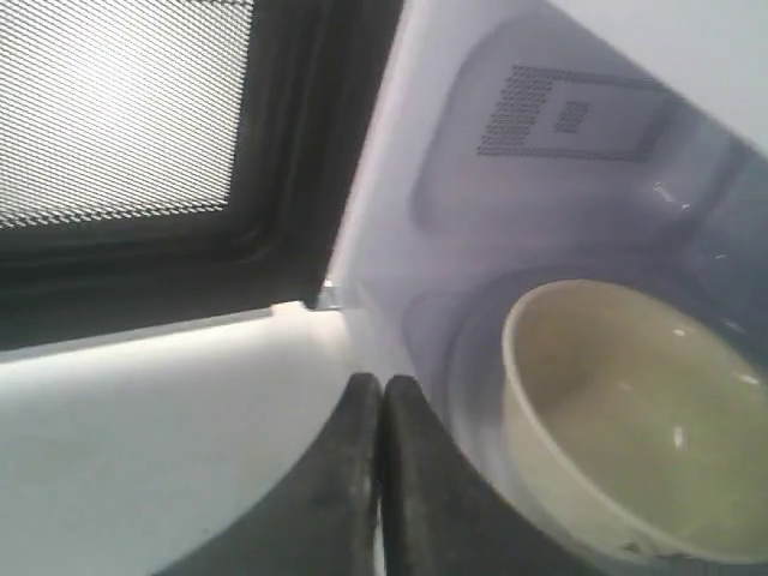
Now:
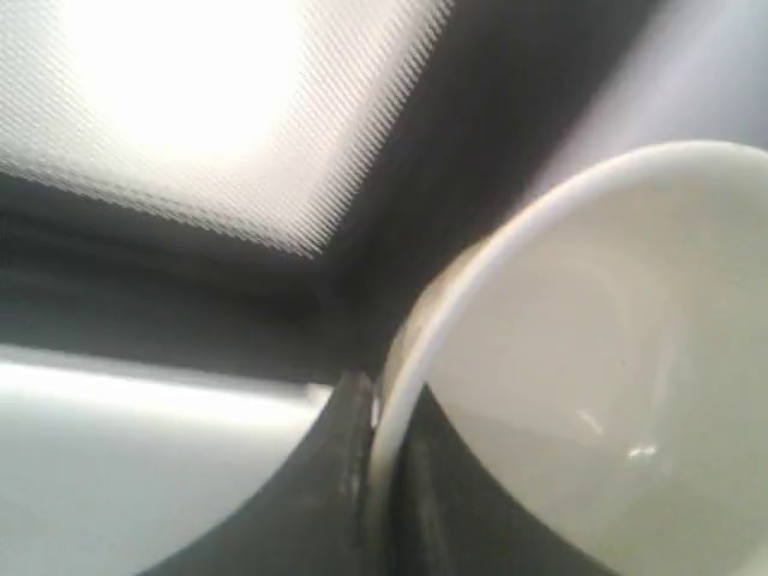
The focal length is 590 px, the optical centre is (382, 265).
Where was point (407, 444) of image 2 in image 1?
on the gripper
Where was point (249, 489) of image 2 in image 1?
[237, 391]
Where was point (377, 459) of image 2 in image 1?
moved
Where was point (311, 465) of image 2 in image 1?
on the gripper
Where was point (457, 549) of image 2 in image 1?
on the gripper
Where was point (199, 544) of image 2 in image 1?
on the gripper
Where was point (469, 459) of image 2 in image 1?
on the gripper
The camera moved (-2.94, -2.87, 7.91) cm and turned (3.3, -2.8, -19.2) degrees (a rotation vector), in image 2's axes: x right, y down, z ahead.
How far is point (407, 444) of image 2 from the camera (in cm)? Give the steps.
Match in image 1: it moves with the camera, so can't triangulate
Depth by eye ≈ 9.0 cm
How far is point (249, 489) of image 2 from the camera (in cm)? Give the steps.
Match in image 1: (237, 391)
Lens distortion: small
With the camera's turn undone = (237, 391) rotated by (-3.3, 2.8, 19.2) degrees = (226, 374)
Parallax in y = 374 - 489 = -115 px
Pixels from centre = 374 - 265 = 109 px
Depth = (focal length · move down - pixels from centre · move ahead) / parallax = (590 · (-2.87) - 109 · 7.91) / (-115) = (-1693.3 - 862.19) / (-115) = -2555.49 / (-115) = 22.2 cm
